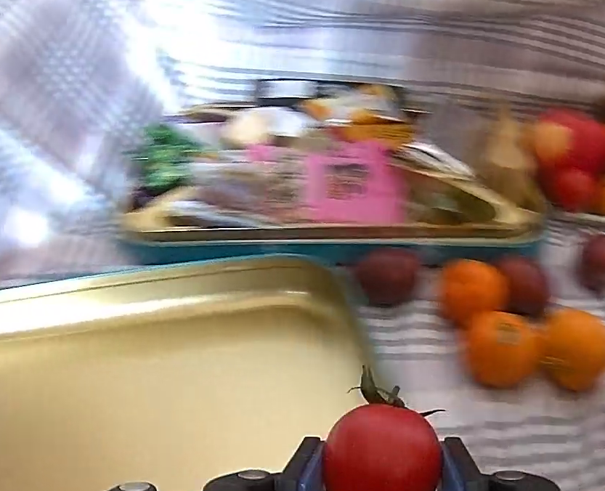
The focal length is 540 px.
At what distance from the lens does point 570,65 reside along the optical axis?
1.490 feet

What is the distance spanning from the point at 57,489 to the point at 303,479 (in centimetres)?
17.8

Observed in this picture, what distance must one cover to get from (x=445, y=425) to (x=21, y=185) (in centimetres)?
31.8

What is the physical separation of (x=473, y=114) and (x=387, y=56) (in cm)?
10.2

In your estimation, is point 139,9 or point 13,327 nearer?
point 13,327

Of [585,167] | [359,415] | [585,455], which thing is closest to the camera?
[359,415]

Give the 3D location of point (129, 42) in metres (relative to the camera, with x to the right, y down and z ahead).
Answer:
(-0.161, -0.187, 0.455)

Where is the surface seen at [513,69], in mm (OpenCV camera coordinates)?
(194, -175, 474)

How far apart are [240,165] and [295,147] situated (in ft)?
0.19

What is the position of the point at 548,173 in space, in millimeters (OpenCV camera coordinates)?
(186, -60, 385)

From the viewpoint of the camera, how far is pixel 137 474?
23.1 cm

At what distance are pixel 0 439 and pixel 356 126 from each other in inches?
12.70

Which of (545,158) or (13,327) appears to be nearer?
(13,327)

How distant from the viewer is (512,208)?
0.34m

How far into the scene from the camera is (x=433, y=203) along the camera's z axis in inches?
13.97

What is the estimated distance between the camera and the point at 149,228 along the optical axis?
0.34m

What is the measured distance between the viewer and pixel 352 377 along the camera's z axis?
275 mm

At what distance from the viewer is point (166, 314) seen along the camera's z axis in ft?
1.02

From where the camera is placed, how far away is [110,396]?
26.8 cm

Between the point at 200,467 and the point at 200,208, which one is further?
the point at 200,208

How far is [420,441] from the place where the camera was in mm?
122

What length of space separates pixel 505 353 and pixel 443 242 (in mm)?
95

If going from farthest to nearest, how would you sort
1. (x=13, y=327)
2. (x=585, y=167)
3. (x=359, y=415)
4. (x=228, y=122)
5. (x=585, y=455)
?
1. (x=228, y=122)
2. (x=585, y=167)
3. (x=13, y=327)
4. (x=585, y=455)
5. (x=359, y=415)
